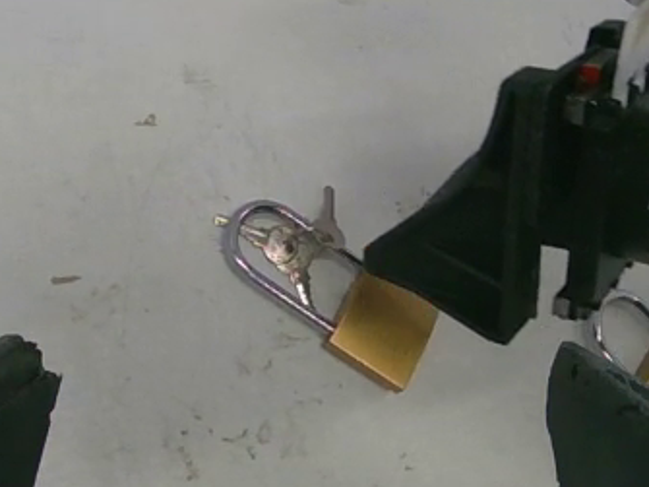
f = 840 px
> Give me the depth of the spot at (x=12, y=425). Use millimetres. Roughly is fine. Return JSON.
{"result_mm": 130}
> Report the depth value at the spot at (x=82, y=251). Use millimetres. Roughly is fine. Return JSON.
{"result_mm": 375}
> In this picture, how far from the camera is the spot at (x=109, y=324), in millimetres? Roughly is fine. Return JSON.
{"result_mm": 369}
